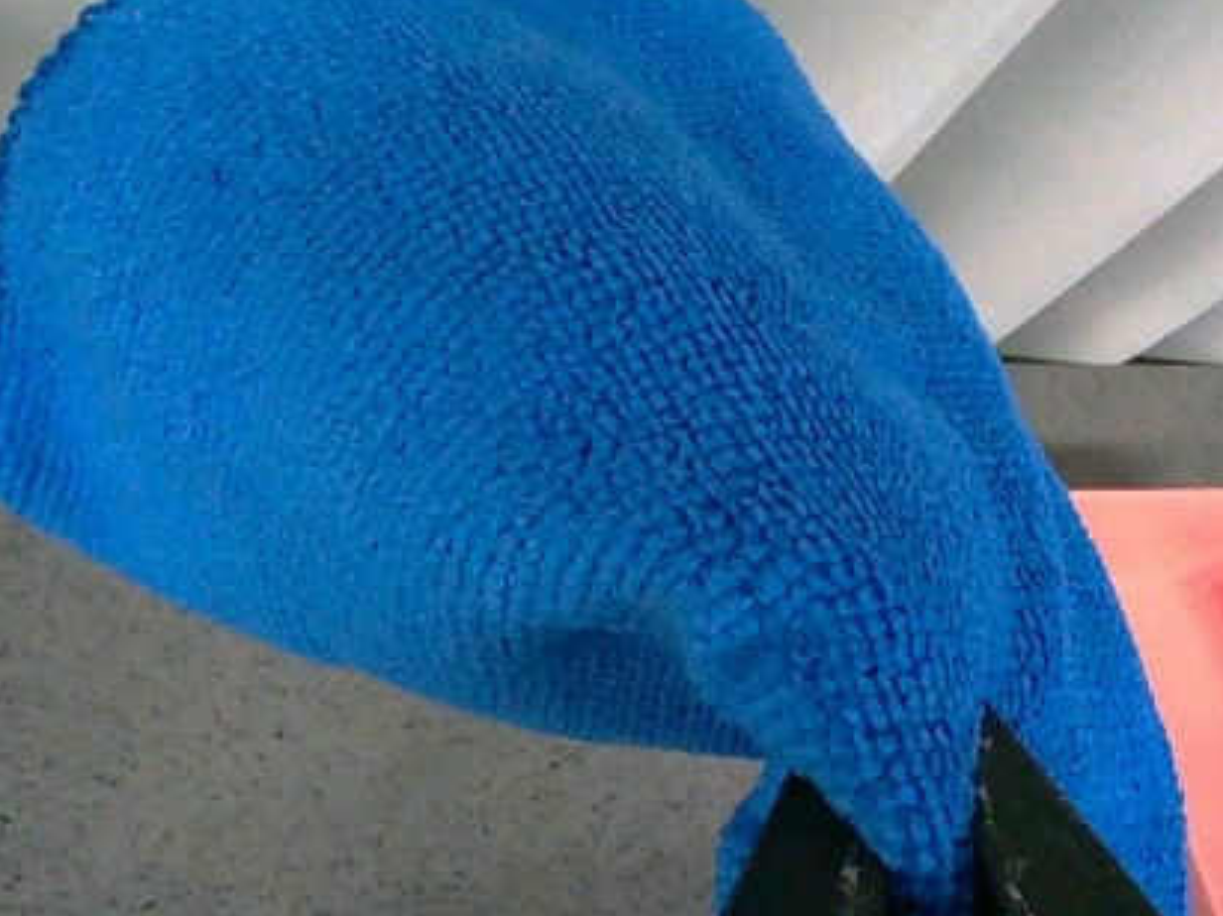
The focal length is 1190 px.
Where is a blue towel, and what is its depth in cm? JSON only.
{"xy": [447, 310], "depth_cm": 9.6}
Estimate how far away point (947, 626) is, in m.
0.085
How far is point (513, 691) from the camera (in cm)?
9.9
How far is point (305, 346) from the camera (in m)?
0.099
